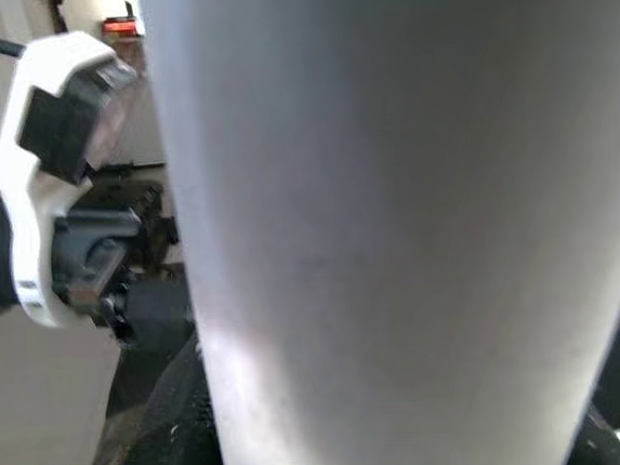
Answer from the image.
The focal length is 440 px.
1. What is the range offset of the point at <54, 279> behind the point at <538, 141>?
Options: 12 cm | 58 cm | 20 cm | 34 cm
12 cm
2. Seen from the camera, which is farther off, the point at <35, 283> or the point at <259, 409>?
Options: the point at <259, 409> | the point at <35, 283>
the point at <35, 283>
3. Camera-to-point at <588, 251> range?
Options: 14 cm | 5 cm | 8 cm
5 cm
4. I need to know if the point at <105, 447> is closer than 10 cm to the camera.
Options: Yes | No
No
5. how about the point at <554, 82>, is it farther than 8 cm from the camera
Options: Yes | No
No
6. From the point at <105, 447>, how far is the point at <538, 141>?
Options: 12 cm | 26 cm
26 cm
